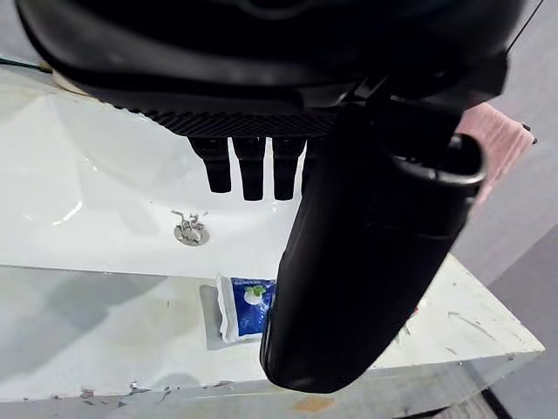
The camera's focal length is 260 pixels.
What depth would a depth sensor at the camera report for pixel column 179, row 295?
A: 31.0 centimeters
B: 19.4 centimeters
B
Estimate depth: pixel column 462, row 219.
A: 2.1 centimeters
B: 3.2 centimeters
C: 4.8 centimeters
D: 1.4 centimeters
C
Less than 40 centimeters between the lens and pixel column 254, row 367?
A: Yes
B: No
A
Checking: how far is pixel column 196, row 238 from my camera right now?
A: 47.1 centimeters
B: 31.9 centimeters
A
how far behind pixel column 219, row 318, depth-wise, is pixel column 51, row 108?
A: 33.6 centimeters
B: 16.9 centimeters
B
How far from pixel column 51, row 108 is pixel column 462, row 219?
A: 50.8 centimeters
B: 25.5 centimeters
A
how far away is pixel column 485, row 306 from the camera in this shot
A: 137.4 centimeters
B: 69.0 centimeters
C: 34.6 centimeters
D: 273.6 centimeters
C
